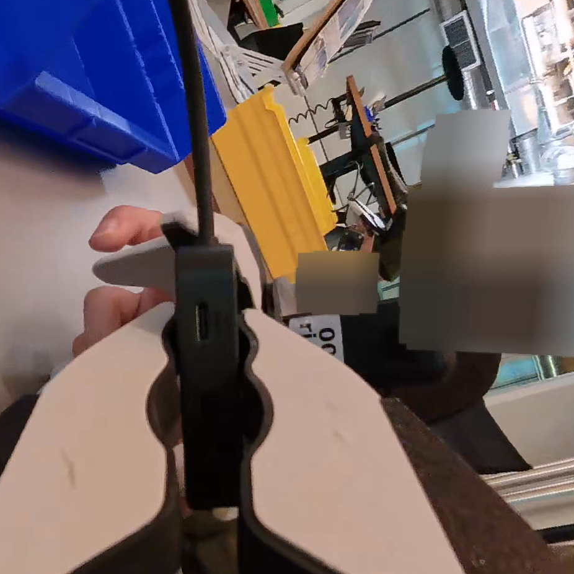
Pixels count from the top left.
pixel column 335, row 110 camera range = 124 inches.
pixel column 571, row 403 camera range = 153 inches.
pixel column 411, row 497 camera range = 3 inches.
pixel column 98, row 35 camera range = 17 inches.
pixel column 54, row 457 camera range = 3 inches.
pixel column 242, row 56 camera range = 57 inches.
